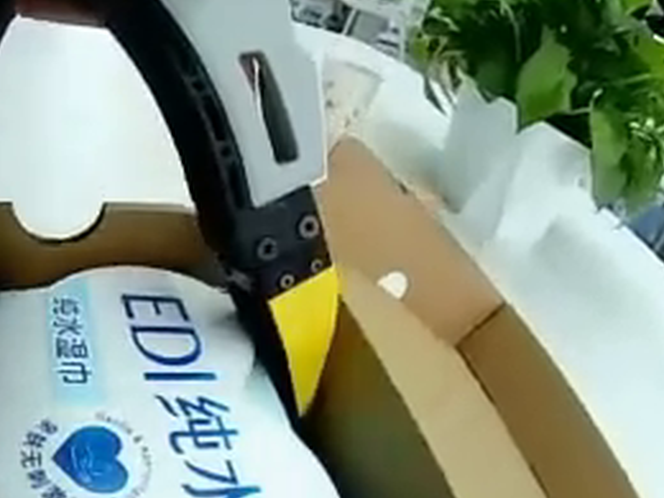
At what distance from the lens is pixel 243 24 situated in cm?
10.7

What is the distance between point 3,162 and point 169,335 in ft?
0.966

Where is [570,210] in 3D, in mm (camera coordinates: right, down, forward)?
(388, -74, 810)

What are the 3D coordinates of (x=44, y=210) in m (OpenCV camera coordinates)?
(-0.171, -0.028, 0.295)

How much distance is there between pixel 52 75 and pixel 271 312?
20.67 inches

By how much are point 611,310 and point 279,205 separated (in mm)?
516

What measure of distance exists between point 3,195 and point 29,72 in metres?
0.299

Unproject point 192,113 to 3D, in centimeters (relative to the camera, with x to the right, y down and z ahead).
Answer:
(-2.8, -2.9, 11.0)

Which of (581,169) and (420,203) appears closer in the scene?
(420,203)

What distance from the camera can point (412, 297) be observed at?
0.253 meters

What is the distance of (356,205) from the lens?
0.207 m

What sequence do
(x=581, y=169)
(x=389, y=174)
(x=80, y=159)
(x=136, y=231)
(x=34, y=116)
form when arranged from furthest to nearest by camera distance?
(x=581, y=169)
(x=34, y=116)
(x=80, y=159)
(x=389, y=174)
(x=136, y=231)

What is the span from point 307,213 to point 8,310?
7.6 cm

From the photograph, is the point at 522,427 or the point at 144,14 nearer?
the point at 144,14

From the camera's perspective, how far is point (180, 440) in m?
0.096

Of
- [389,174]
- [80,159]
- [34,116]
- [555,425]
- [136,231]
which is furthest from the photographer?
[34,116]

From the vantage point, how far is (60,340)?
107 millimetres

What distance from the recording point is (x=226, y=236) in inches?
4.72

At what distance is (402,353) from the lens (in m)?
0.165

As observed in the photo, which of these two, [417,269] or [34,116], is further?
[34,116]

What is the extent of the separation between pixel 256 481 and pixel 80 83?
0.540 metres

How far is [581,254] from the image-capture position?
0.635 m

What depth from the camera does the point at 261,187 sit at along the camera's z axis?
12.0 centimetres
